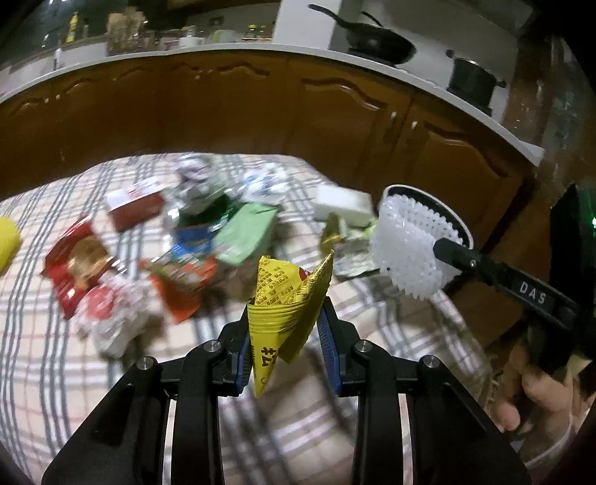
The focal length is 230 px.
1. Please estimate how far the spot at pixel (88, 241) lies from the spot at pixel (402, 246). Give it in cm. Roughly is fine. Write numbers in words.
twenty-six centimetres
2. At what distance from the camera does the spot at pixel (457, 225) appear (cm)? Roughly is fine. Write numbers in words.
thirty-eight centimetres
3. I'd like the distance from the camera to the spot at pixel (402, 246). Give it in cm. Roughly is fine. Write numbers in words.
seventeen centimetres
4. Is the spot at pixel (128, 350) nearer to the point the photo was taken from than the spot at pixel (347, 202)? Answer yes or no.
yes
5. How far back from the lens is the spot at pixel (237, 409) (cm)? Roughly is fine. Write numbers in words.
twelve centimetres
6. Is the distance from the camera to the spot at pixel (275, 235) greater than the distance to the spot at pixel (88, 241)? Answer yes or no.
yes
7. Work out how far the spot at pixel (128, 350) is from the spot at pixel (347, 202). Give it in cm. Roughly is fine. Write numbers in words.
twenty-nine centimetres
